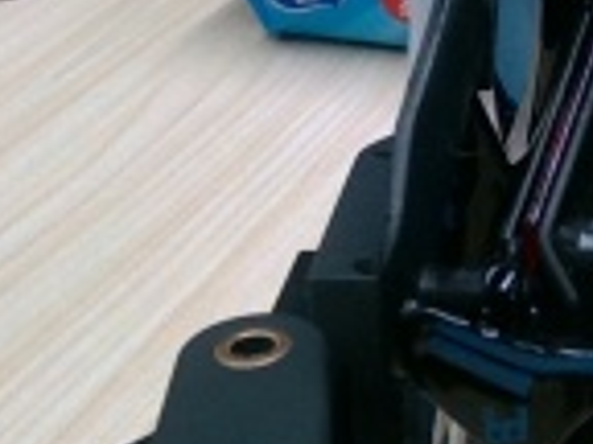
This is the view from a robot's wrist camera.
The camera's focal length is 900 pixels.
If you measured straight from the surface at [105, 339] to the surface at [245, 310] with a ruler, what would you get (millimetres)? Return JSON.

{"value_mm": 38}

What depth does the camera see the surface at [35, 413] at (millimetres)? Return JSON.

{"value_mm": 253}

Any idea how far the surface at [142, 261] is from the surface at [282, 125] (millimetres)? Return JSON.

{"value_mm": 69}

I'd like to know the distance between the surface at [30, 215] and the surface at [35, 413]. In millimetres, please. Return JSON.

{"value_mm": 82}

Tell me the distance from the viewpoint to the surface at [105, 339]. In millimetres, please. Return JSON.

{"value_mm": 267}

Need depth of the surface at [30, 215] from the camera. In millimetres, please. Return JSON.

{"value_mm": 315}

What depth would a depth sensor at the camera report for the surface at [282, 125] (millimetres)? Return JSON.

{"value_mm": 321}

